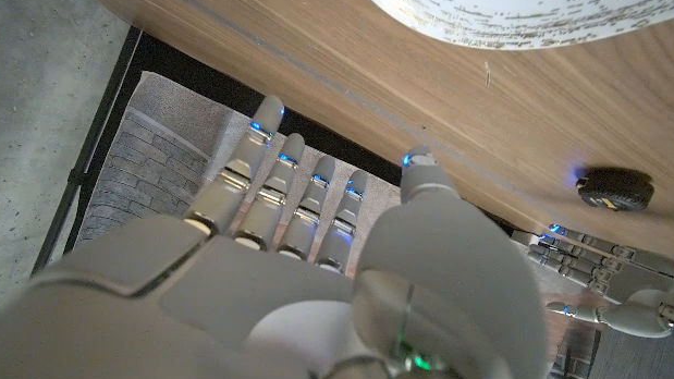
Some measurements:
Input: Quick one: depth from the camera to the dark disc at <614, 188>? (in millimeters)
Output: about 315 millimeters
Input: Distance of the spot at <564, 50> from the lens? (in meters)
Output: about 0.205 meters
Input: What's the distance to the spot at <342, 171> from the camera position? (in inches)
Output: about 25.4 inches
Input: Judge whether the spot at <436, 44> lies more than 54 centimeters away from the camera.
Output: nope
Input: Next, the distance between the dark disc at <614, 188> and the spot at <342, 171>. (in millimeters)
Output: about 475 millimeters
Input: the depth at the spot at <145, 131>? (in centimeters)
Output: about 50.0 centimeters
